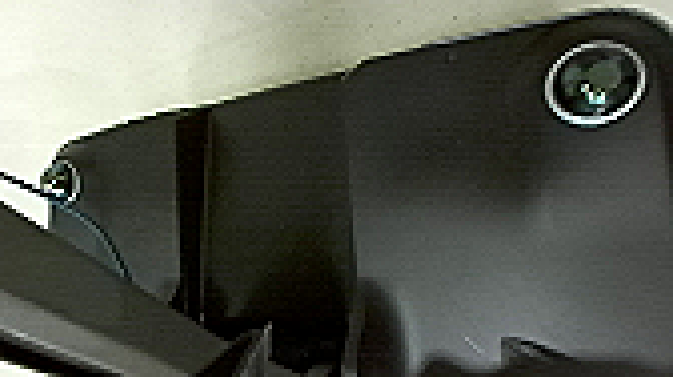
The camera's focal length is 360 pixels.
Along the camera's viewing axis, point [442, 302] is 27.0 centimetres out.
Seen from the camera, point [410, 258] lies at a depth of 27.9 centimetres.
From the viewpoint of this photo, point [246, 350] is 11.8 centimetres away.
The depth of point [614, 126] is 23.3 centimetres.
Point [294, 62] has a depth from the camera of 61.5 centimetres.
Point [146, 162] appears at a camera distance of 40.2 centimetres.
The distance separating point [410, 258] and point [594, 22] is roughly 20.3 centimetres.
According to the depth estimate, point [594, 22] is 23.7 centimetres from the camera.
